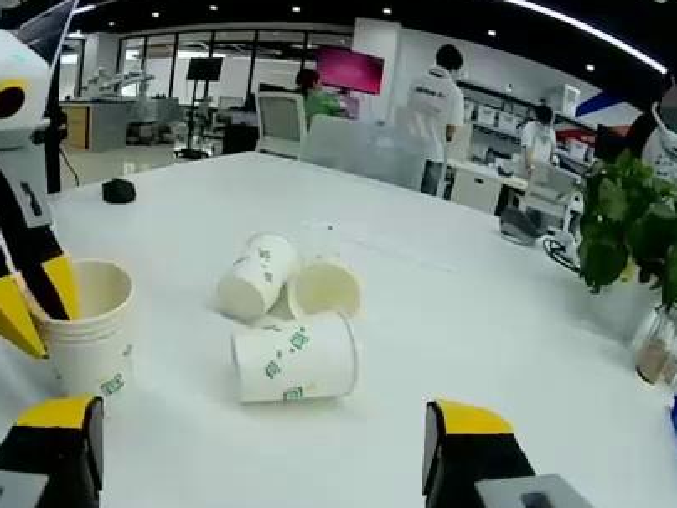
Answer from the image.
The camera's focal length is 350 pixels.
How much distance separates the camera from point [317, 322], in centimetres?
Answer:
26.1 cm.
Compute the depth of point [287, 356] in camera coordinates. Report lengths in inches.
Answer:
9.3 in.
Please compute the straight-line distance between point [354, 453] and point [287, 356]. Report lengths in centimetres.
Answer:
9.1 cm.
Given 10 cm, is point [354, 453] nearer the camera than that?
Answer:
No.
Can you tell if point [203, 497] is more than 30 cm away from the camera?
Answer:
No.
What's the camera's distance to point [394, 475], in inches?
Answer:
8.6 in.
